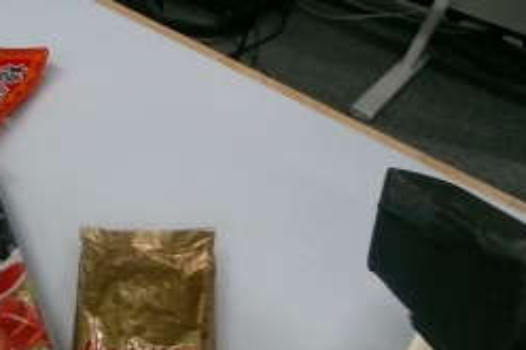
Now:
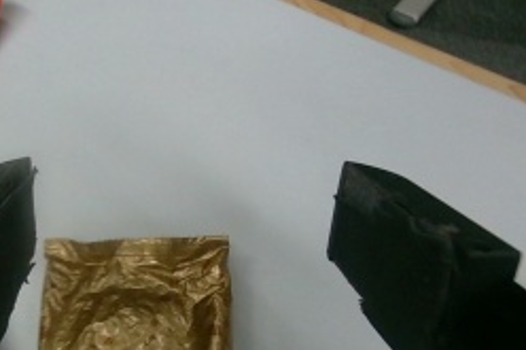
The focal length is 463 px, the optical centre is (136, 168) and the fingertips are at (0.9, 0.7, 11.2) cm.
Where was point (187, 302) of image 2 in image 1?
[183, 274]
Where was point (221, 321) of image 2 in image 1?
[208, 284]
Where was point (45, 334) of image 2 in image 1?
[82, 287]
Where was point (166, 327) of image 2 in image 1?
[168, 288]
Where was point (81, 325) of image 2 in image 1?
[107, 283]
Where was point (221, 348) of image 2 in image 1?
[207, 301]
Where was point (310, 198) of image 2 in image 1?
[278, 219]
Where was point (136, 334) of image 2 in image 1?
[147, 290]
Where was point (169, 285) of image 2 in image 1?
[170, 263]
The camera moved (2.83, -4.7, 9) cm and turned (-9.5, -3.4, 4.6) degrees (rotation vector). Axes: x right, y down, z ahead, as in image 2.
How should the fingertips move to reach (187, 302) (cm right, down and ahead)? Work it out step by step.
In image 1: (183, 274)
Lens distortion: small
With the camera's turn undone = (183, 274) rotated by (9.5, 3.4, -4.6) degrees = (215, 191)
Disparity in y = 191 - 302 = -111 px
Pixels from centre = 191 - 168 = 23 px
Depth = (focal length × move down - pixels from centre × move ahead) / disparity = (463 × (-4.7) - 23 × 9) / (-111) = (-2176.1 - 207) / (-111) = -2383.1 / (-111) = 21.5 cm
Right of the camera = (x - centre x) × depth / focal length = (187 - 136) × 21.5 / 463 = 2.4 cm
Down from the camera = (y - centre y) × depth / focal length = (302 - 168) × 21.5 / 463 = 6.2 cm
Offset = (right, down, depth) - fingertips = (2.4, 6.2, 21.5) - (0.9, 0.7, 11.2) = (1.5, 5.5, 10.3) cm
Would the fingertips close on that exact spot? no
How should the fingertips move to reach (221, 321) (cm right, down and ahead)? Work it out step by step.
In image 1: (208, 284)
Lens distortion: small
With the camera's turn undone = (208, 284) rotated by (9.5, 3.4, -4.6) degrees = (240, 199)
Disparity in y = 199 - 321 = -122 px
Pixels from centre = 199 - 168 = 31 px
Depth = (focal length × move down - pixels from centre × move ahead) / disparity = (463 × (-4.7) - 31 × 9) / (-122) = (-2176.1 - 279) / (-122) = -2455.1 / (-122) = 20.1 cm
Right of the camera = (x - centre x) × depth / focal length = (221 - 136) × 20.1 / 463 = 3.7 cm
Down from the camera = (y - centre y) × depth / focal length = (321 - 168) × 20.1 / 463 = 6.6 cm
Offset = (right, down, depth) - fingertips = (3.7, 6.6, 20.1) - (0.9, 0.7, 11.2) = (2.8, 5.9, 8.9) cm
Would the fingertips close on that exact spot? no
